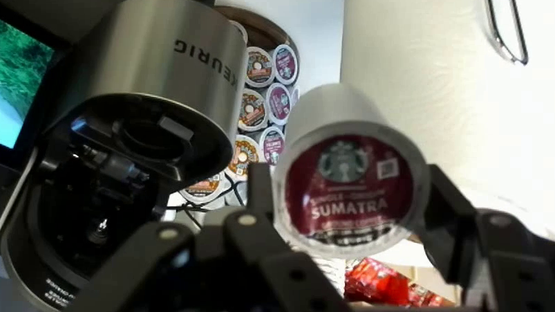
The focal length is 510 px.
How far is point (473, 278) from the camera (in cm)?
11.5
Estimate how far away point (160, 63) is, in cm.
33.6
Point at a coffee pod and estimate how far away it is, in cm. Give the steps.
Position in the image: (350, 179)
Edges: (281, 156), (428, 196)
Apparent size = √((428 − 281)² + (196 − 156)²) = 152 px
Actual size ≈ 4.6 cm
Distance from the camera = focal length × actual size ÷ apparent size = 510 × 4.6 ÷ 152 = 15.4 cm
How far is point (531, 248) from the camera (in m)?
0.113
